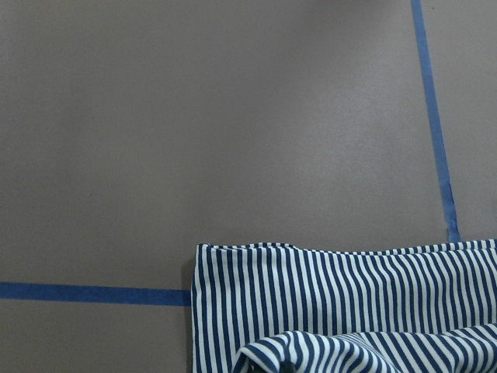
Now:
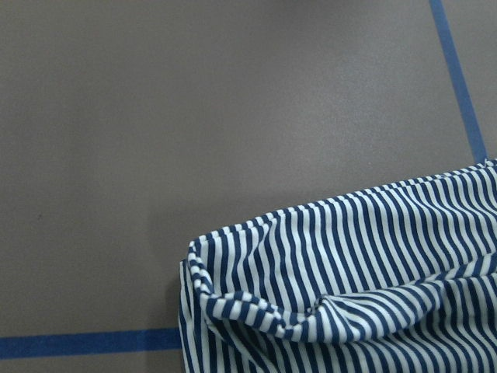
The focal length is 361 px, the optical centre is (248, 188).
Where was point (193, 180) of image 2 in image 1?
[213, 178]
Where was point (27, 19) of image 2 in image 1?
[89, 35]
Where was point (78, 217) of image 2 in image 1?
[121, 198]
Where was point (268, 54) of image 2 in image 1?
[281, 82]
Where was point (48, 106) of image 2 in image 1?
[102, 108]
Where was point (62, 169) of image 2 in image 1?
[110, 159]
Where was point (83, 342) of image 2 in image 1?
[118, 294]
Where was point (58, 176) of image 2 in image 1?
[107, 165]
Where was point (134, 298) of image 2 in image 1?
[160, 264]
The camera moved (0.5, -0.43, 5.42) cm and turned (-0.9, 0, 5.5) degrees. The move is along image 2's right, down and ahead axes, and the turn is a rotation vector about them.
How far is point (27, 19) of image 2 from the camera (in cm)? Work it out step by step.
Match in image 1: (89, 35)
Lens distortion: small
Without the rotation = (89, 35) rotated by (0.9, 0, -5.5) degrees = (74, 44)
Parallax in x = 74 - 27 = 47 px
Pixels from centre = 74 - 248 = -174 px
Depth = (focal length * move right - pixels from centre * move ahead) / parallax = (361 * 0.5 - (-174) * 5.42) / 47 = (180.5 - (-943.08)) / 47 = 1123.58 / 47 = 23.9 cm
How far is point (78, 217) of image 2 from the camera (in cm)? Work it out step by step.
Match in image 1: (121, 198)
Lens distortion: small
Without the rotation = (121, 198) rotated by (0.9, 0, -5.5) degrees = (122, 204)
Parallax in x = 122 - 78 = 44 px
Pixels from centre = 122 - 248 = -126 px
Depth = (focal length * move right - pixels from centre * move ahead) / parallax = (361 * 0.5 - (-126) * 5.42) / 44 = (180.5 - (-682.92)) / 44 = 863.42 / 44 = 19.6 cm
